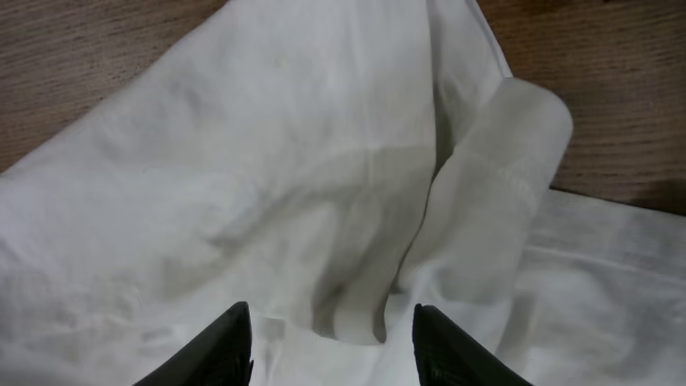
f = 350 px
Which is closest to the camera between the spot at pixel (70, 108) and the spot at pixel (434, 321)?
the spot at pixel (434, 321)

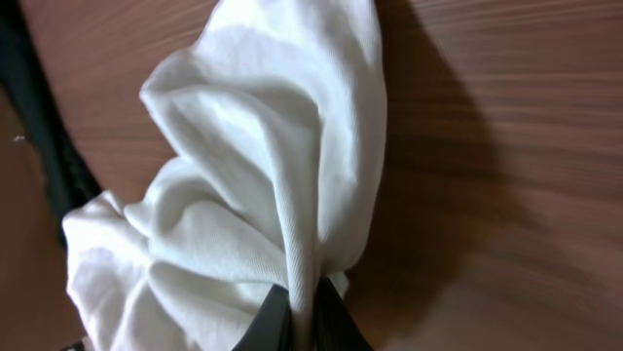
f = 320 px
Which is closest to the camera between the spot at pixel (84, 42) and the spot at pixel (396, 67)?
the spot at pixel (396, 67)

